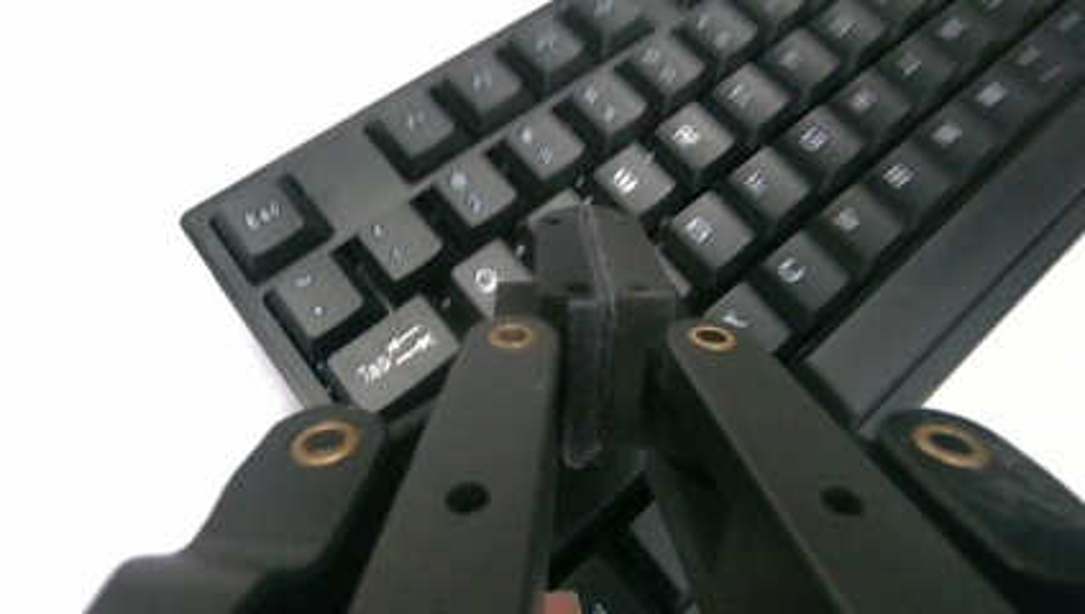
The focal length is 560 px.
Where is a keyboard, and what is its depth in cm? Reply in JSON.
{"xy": [830, 147], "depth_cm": 12.5}
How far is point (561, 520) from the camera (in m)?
0.095
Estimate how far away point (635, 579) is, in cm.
9.5
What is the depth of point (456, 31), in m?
0.159
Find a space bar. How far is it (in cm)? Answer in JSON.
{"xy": [855, 364], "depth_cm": 10.9}
